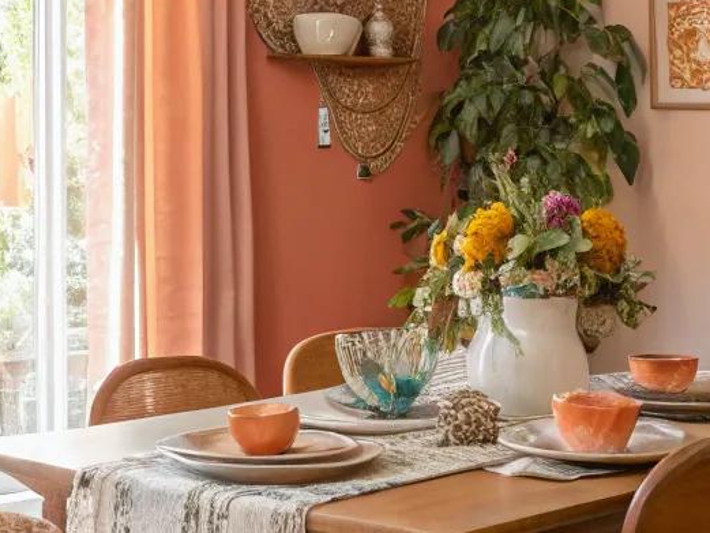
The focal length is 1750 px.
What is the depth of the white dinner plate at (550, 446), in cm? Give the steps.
Endpoints: (499, 444), (685, 442)
Real size ≈ 26.3 cm
Size in pixels = sqrt((685 - 499)^2 + (444 - 442)^2) = 186 px
Distance = focal length * real size / size in pixels = 1750 * 26.3 / 186 = 247.4 cm
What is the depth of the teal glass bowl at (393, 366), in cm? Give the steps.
Endpoints: (337, 359), (438, 359)
Real size ≈ 15.9 cm
Size in pixels = 438 - 337 = 101 px
Distance = focal length * real size / size in pixels = 1750 * 15.9 / 101 = 275.5 cm
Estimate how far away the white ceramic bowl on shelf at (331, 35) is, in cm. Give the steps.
Endpoints: (292, 34), (362, 34)
Real size ≈ 19.1 cm
Size in pixels = 362 - 292 = 70 px
Distance = focal length * real size / size in pixels = 1750 * 19.1 / 70 = 477.5 cm
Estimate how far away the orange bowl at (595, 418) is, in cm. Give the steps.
Endpoints: (552, 414), (639, 414)
Real size ≈ 11.9 cm
Size in pixels = 639 - 552 = 87 px
Distance = focal length * real size / size in pixels = 1750 * 11.9 / 87 = 239.4 cm
